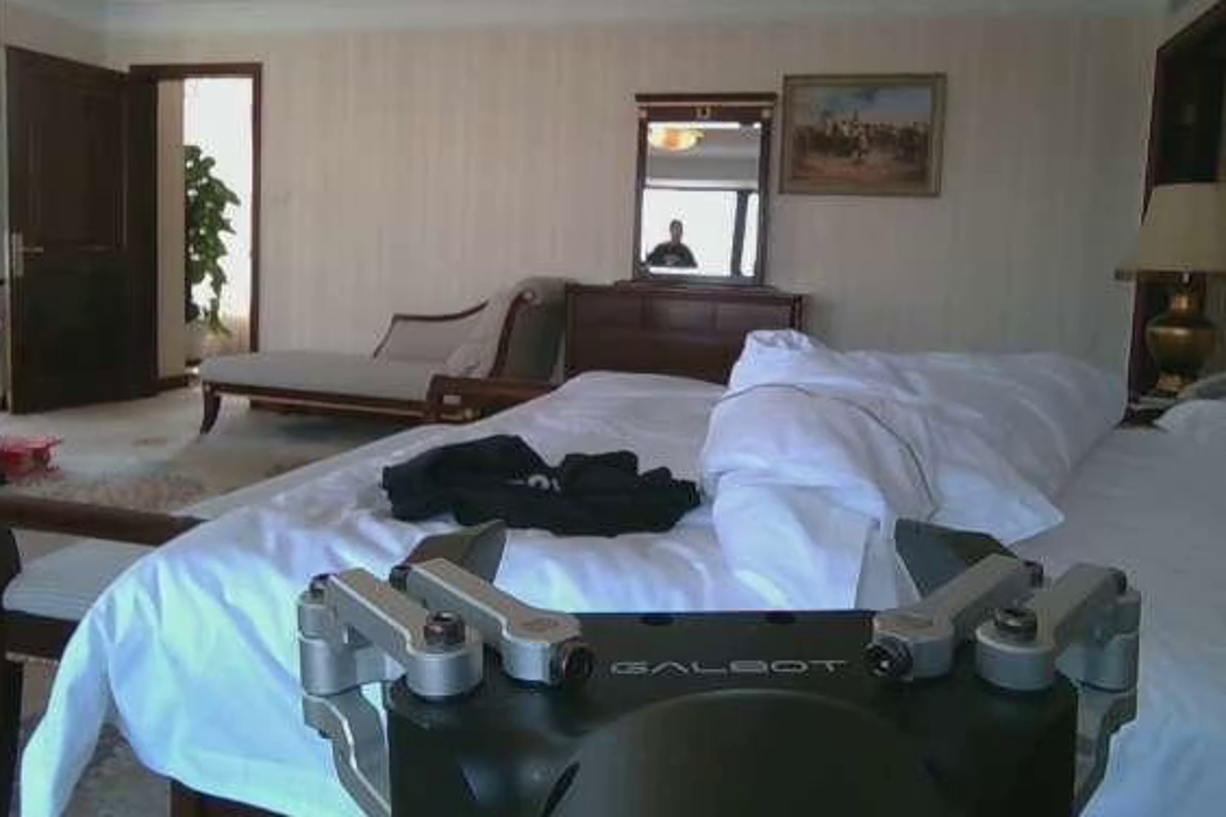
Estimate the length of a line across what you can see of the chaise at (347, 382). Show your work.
Physical span ≈ 193.2 cm
Opposite edges: (202, 419), (560, 329)
Span in the image = √((560 - 202)² + (419 - 329)²) = 369 px
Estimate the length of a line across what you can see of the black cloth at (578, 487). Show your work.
Physical span ≈ 44.6 cm
Opposite edges: (383, 471), (697, 498)
Span in the image = √((697 - 383)² + (498 - 471)²) = 315 px
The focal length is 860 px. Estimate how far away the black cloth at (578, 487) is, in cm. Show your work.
Distance = focal length · physical span / span in the image = 860 · 44.6 / 315 = 121.8 cm
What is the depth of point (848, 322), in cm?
435.3
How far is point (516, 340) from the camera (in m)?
4.069
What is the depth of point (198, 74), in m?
5.097
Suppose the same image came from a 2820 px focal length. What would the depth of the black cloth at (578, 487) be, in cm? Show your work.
Distance = focal length · physical span / span in the image = 2820 · 44.6 / 315 = 399.3 cm
